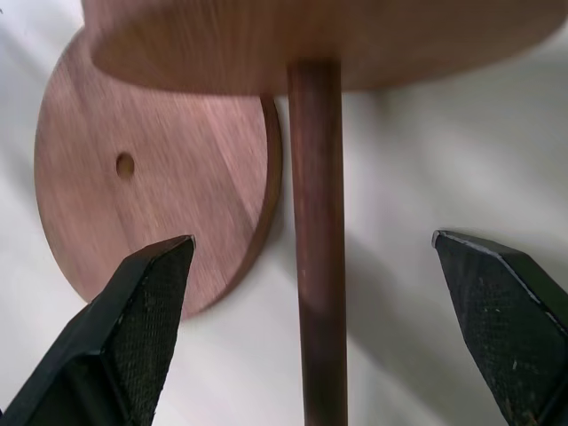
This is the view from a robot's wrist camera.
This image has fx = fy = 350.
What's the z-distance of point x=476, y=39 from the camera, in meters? 0.07 m
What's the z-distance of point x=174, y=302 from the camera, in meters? 0.08 m
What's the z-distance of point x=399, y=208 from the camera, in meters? 0.11 m
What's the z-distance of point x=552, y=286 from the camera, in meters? 0.07 m
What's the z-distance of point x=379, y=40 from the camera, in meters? 0.07 m
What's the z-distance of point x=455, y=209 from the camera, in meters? 0.10 m
